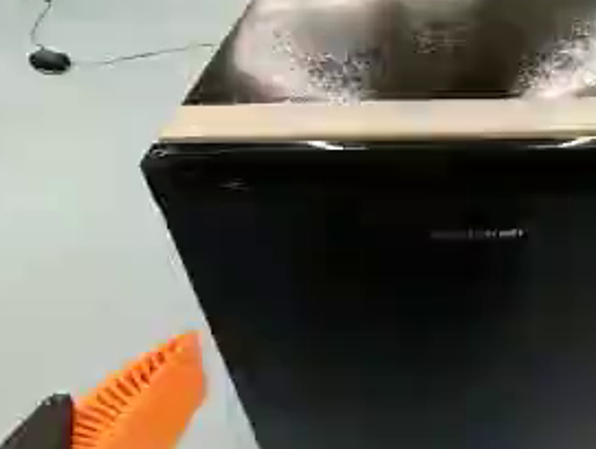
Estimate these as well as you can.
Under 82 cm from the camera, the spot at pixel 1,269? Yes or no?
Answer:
No
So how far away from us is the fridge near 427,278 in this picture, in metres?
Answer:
About 0.429 m
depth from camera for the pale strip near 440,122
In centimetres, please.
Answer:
About 39.7 cm
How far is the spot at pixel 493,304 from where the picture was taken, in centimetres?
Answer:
About 43.9 cm
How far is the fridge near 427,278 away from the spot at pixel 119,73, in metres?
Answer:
About 2.501 m
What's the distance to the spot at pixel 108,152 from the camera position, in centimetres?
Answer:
About 209.9 cm
